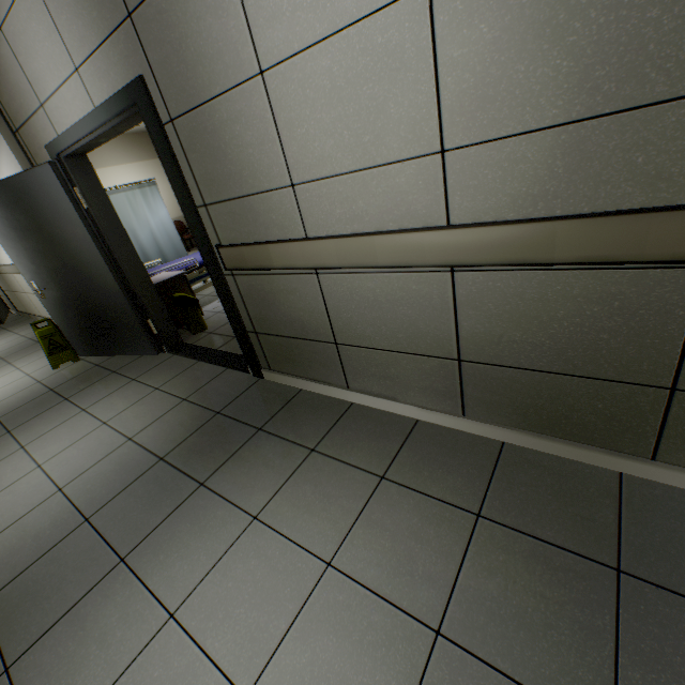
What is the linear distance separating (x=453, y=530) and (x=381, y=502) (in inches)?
14.1

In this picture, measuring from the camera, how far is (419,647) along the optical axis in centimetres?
121

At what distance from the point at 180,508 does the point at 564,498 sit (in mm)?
2002

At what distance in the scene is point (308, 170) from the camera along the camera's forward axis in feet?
5.61

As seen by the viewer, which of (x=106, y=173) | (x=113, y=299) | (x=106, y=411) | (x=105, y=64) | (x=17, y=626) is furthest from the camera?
(x=106, y=173)

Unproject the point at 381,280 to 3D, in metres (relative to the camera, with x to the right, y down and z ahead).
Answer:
(0.21, -0.32, 1.81)

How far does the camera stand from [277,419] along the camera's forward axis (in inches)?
98.1

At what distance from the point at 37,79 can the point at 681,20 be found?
3842 mm

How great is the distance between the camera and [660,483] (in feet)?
4.92

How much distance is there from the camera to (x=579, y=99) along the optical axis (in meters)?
1.05

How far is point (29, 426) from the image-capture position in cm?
324

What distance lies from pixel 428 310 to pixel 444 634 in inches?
51.6

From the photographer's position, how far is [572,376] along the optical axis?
4.92 ft

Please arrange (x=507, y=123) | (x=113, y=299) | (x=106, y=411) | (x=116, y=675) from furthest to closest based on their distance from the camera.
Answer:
(x=113, y=299) > (x=106, y=411) > (x=116, y=675) > (x=507, y=123)

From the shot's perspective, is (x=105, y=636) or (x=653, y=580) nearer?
(x=653, y=580)

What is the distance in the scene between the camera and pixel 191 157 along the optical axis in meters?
2.13

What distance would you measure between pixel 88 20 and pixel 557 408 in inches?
133

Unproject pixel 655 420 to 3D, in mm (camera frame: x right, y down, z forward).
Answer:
(1282, 318, 1402)

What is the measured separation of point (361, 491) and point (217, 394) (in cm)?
169

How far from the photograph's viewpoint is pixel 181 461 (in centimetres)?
233

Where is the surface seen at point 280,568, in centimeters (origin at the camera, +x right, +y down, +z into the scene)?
(-28, 103, 155)

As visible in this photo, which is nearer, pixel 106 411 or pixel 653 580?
pixel 653 580

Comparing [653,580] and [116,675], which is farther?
[116,675]
